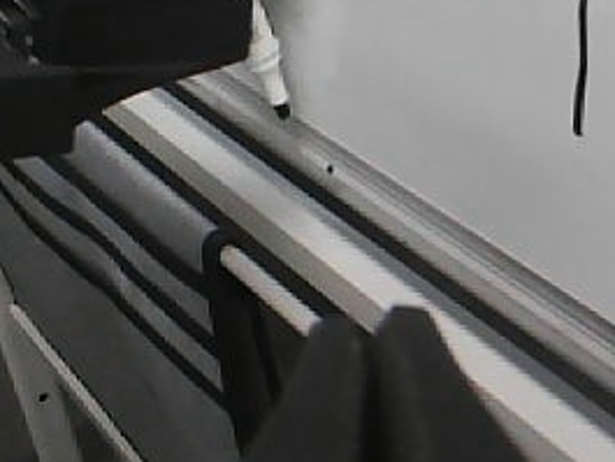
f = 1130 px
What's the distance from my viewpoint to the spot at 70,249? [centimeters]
Around 71.2 cm.
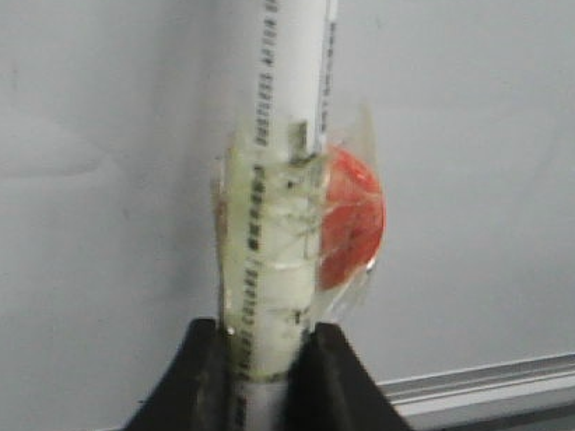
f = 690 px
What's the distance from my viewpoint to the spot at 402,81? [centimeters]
Around 14.3 cm.
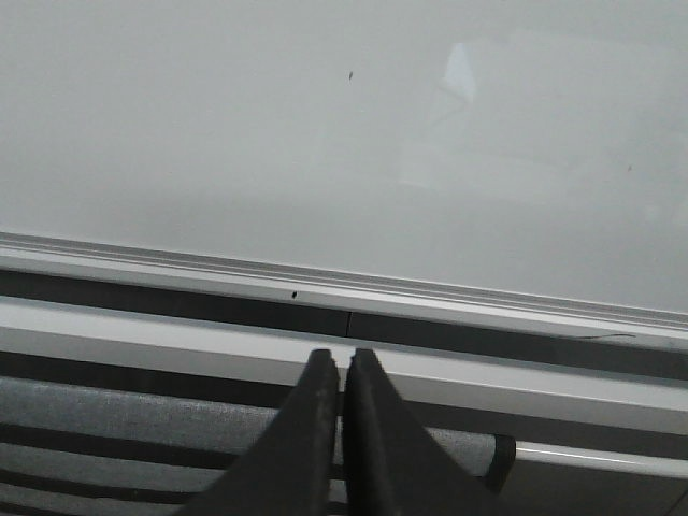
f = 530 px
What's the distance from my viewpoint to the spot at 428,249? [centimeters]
Around 19.8 cm.
